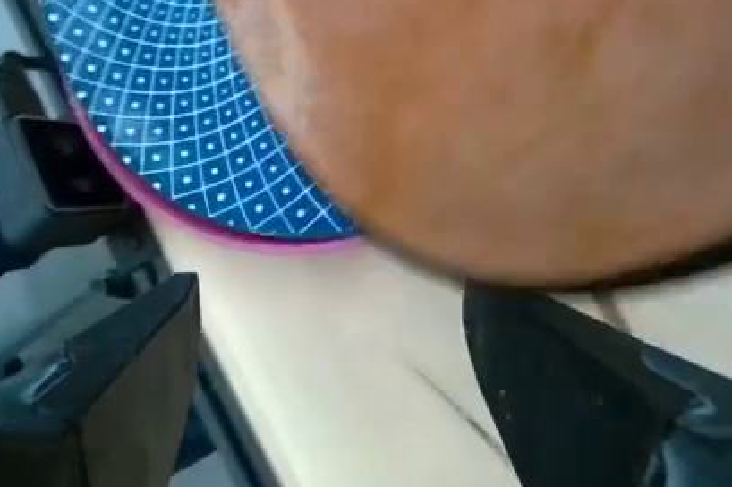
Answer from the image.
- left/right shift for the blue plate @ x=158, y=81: Left: 2.3in
